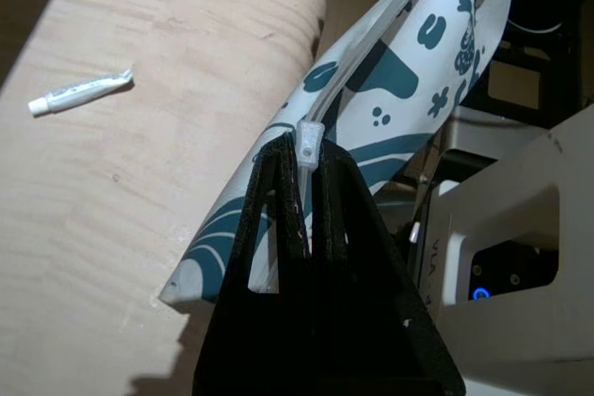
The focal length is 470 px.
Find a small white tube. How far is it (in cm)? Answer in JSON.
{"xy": [71, 95], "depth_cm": 31.8}
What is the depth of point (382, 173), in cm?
18.6
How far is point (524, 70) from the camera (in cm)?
52.8
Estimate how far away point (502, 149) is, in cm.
47.1
